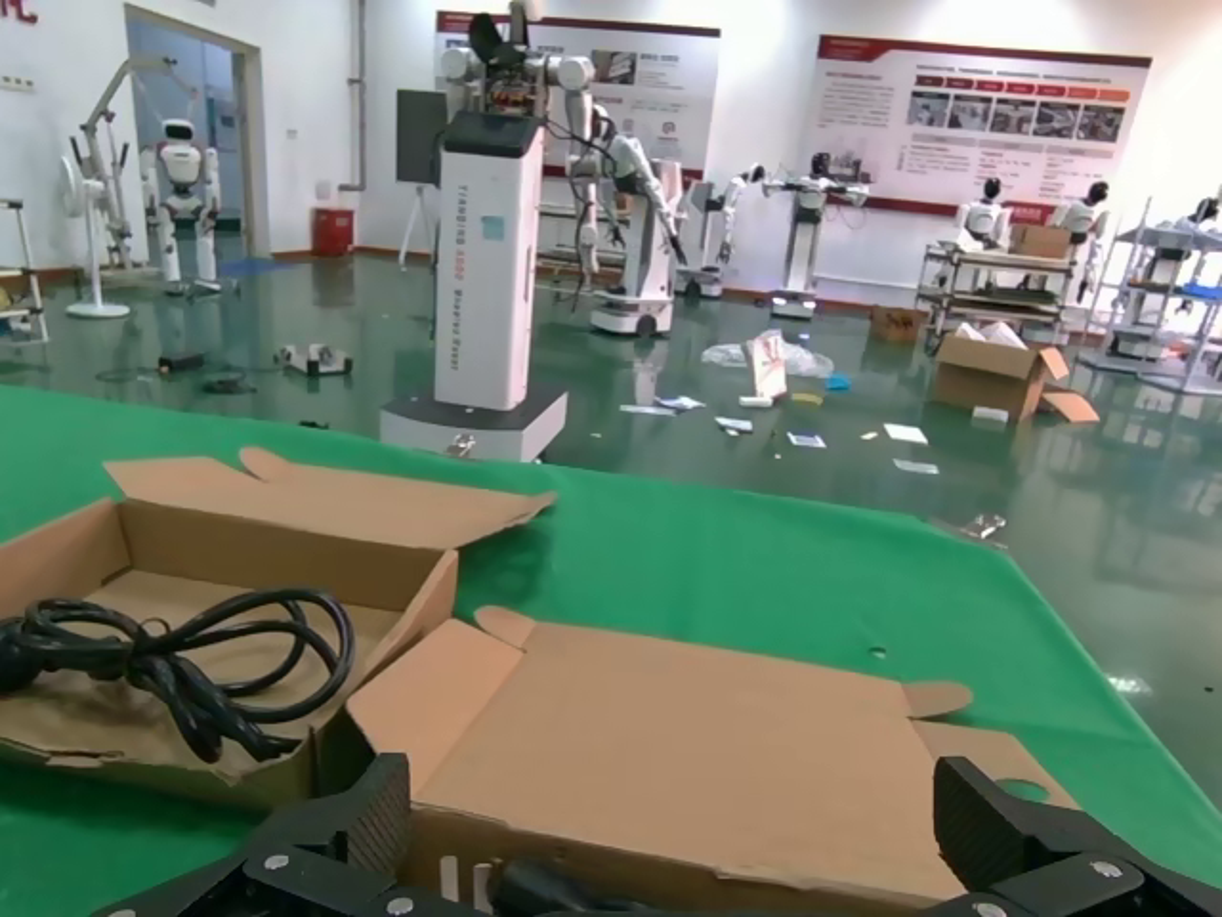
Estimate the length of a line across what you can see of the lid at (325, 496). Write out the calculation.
Physical size ~ 30.2 cm
Endpoints: (108, 463), (512, 525)
Apparent size = sqrt((512 - 108)**2 + (525 - 463)**2) = 409 px
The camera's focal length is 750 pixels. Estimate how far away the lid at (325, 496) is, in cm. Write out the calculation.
Depth = focal length * physical size / apparent size = 750 * 30.2 / 409 = 55.4 cm
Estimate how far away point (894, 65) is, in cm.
614.0
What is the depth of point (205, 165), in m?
5.26
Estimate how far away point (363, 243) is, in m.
7.16
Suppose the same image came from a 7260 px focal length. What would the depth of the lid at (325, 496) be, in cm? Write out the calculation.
Depth = focal length * physical size / apparent size = 7260 * 30.2 / 409 = 536.1 cm
